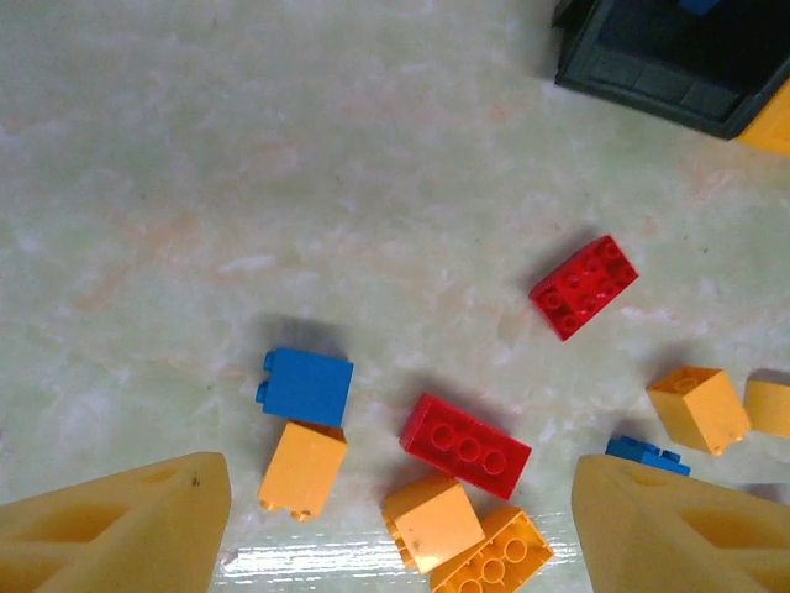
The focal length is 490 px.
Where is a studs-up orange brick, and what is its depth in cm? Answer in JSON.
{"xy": [695, 400], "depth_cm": 27.4}
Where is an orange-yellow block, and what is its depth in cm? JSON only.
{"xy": [303, 470], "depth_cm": 23.3}
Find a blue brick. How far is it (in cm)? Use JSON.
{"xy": [309, 383], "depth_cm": 23.7}
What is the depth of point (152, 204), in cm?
25.9
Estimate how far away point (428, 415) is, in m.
0.260
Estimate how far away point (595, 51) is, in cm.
26.3
